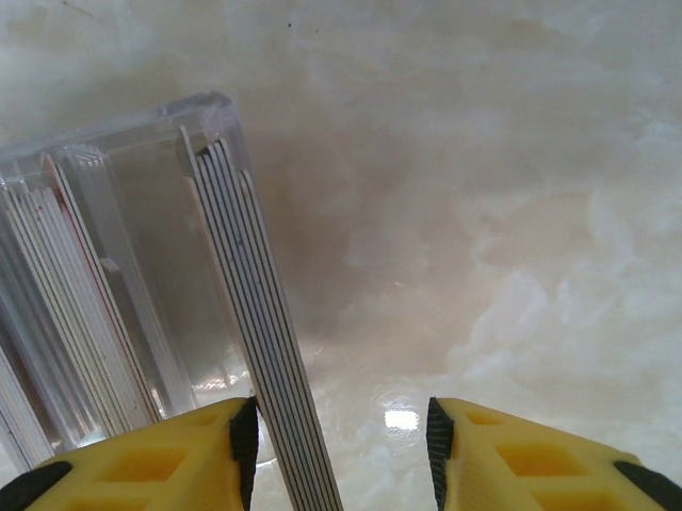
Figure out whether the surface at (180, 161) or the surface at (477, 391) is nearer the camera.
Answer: the surface at (180, 161)
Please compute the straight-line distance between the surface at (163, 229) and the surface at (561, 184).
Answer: approximately 13.0 cm
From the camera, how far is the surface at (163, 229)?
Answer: approximately 13.7 cm
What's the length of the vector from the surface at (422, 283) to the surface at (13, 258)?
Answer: approximately 13.2 cm
